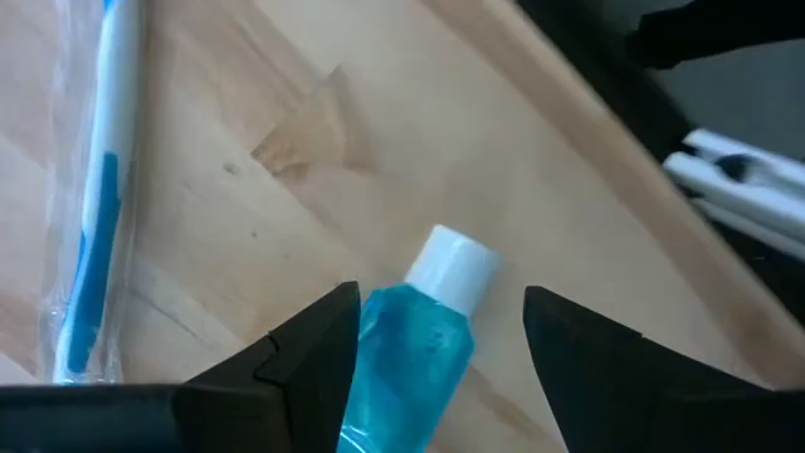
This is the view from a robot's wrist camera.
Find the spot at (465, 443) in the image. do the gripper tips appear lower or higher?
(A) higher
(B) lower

A

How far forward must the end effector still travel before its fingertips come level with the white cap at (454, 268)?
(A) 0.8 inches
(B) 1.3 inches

A

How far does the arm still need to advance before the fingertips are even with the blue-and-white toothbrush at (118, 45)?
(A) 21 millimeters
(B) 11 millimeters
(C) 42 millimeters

A

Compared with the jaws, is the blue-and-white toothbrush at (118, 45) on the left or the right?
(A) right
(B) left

B

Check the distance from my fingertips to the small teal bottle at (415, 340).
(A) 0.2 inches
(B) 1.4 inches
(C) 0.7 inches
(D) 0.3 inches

C

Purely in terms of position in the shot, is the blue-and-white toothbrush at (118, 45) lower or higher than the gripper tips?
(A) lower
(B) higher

B

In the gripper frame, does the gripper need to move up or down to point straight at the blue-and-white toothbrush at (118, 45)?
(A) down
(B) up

B

